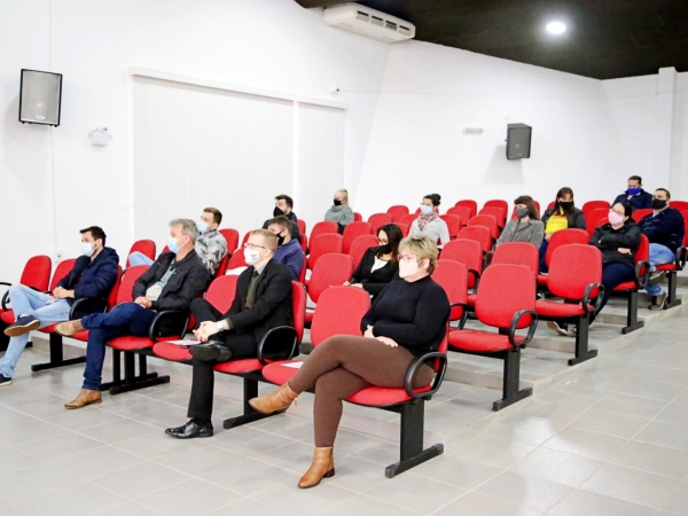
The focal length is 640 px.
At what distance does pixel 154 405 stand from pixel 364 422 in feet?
4.72

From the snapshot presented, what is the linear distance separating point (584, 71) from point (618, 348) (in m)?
6.54

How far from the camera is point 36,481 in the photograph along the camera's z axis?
9.65 feet

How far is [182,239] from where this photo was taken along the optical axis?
4461 mm

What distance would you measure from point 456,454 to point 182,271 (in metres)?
2.19

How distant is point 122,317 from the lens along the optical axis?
4142 mm

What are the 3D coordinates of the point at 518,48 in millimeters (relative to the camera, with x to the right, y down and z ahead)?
(2675, -3201, 9801)

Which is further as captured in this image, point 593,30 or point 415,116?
point 415,116

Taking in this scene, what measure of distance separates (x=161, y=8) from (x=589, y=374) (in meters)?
6.42

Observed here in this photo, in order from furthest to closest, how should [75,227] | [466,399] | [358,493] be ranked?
[75,227]
[466,399]
[358,493]

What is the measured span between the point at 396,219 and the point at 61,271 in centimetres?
458

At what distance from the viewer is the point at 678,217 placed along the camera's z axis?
6548mm

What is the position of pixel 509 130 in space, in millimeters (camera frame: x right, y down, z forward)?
(2698, -2082, 10434)

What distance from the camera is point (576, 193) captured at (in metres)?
10.6

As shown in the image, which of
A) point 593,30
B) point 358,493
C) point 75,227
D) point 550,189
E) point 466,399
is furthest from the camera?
point 550,189

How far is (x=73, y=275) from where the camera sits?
16.4 feet

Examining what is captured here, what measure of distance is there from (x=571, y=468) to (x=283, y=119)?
291 inches

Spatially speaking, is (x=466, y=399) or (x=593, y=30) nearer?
(x=466, y=399)

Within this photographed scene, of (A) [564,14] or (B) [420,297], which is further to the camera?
(A) [564,14]

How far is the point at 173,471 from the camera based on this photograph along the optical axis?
3047 millimetres

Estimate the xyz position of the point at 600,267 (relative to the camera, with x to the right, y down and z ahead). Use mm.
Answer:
(1894, 72, 4740)

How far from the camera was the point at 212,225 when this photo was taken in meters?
5.80

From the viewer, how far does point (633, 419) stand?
3690mm
